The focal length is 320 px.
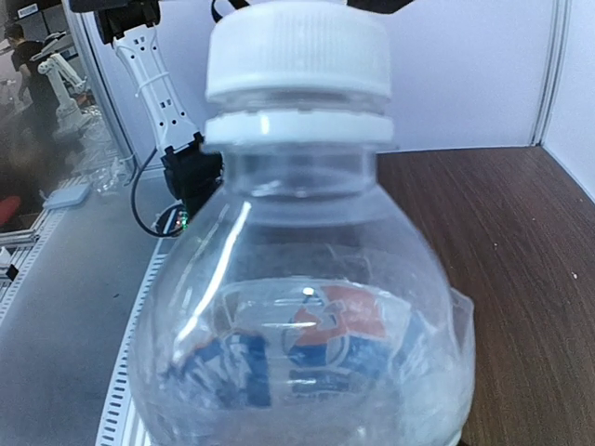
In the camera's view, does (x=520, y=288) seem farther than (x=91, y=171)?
No

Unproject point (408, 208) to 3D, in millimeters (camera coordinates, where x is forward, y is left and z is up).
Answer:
(492, -172, 20)

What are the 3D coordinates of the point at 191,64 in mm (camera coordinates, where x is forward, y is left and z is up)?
(546, 220, 310)

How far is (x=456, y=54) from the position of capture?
1.700ft

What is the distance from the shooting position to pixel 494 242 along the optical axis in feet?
1.354

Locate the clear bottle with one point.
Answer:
(297,307)

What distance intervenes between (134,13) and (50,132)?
1101mm

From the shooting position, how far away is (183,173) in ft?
1.381

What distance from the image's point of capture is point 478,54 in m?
0.514

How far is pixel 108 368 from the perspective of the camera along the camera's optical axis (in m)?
0.331

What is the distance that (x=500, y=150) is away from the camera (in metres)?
0.589

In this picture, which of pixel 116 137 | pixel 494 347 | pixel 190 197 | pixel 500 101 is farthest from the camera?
pixel 116 137

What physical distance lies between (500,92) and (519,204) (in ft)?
0.935

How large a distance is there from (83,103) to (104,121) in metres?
0.648

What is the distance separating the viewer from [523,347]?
0.947 feet

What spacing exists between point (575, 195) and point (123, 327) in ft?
2.692

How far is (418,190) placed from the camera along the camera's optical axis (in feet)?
1.707

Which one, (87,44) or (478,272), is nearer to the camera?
(478,272)
